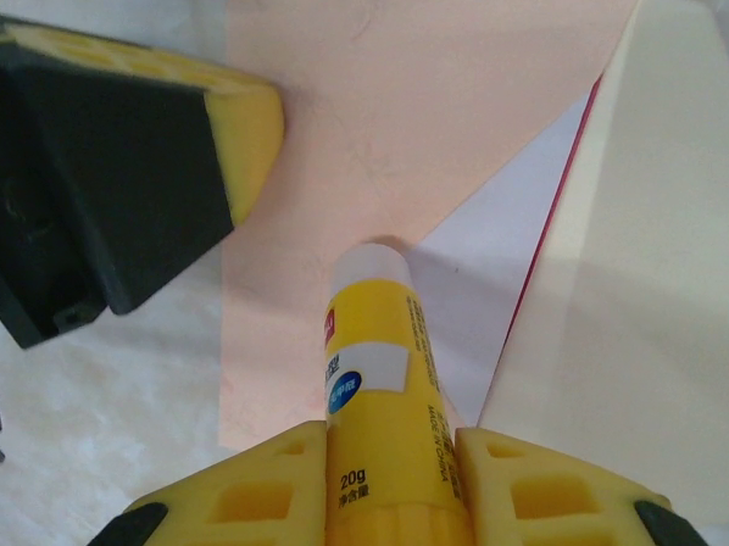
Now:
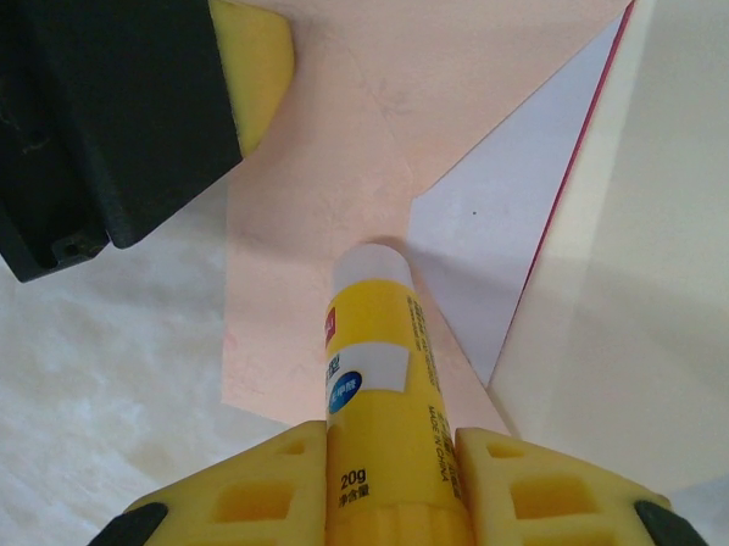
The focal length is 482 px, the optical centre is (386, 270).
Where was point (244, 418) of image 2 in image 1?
hidden
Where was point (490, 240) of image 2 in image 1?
[473, 297]
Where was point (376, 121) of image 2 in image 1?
[362, 182]
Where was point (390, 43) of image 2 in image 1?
[374, 109]
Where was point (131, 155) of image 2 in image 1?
[125, 232]
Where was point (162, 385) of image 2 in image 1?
[162, 426]
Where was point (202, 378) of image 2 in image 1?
[201, 420]
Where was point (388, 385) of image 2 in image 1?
moved
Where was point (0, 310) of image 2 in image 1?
[7, 350]
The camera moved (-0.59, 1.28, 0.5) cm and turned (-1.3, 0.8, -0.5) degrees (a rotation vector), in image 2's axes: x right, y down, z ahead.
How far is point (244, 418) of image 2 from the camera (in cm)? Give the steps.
Match in image 1: hidden, so can't triangulate
Depth by eye ~ 18.2 cm
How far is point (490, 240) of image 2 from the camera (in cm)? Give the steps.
Match in image 1: (473, 297)
Lens distortion: small
With the camera's turn undone = (473, 297) rotated by (1.3, -0.8, 0.5) degrees = (466, 287)
Disparity in y = 287 - 240 = 47 px
Pixels from centre = 287 - 270 = 17 px
Depth = (focal length * move down - pixels from centre * move ahead) / disparity = (482 * 1.28 - 17 * 0.5) / 47 = (616.96 - 8.5) / 47 = 608.46 / 47 = 12.9 cm
